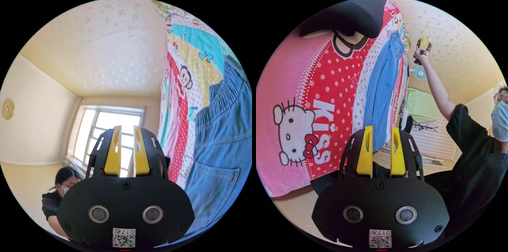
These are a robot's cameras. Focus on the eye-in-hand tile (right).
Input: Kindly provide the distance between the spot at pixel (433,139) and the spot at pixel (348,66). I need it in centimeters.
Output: 286.8 centimeters.
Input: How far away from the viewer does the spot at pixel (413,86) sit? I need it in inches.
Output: 78.5 inches.
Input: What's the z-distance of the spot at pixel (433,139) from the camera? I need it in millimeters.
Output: 2249 millimeters.
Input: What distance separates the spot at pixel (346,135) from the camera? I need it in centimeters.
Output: 19.0 centimeters.
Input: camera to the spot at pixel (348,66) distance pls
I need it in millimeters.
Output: 138 millimeters.
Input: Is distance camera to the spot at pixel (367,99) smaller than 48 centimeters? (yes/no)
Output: Yes.
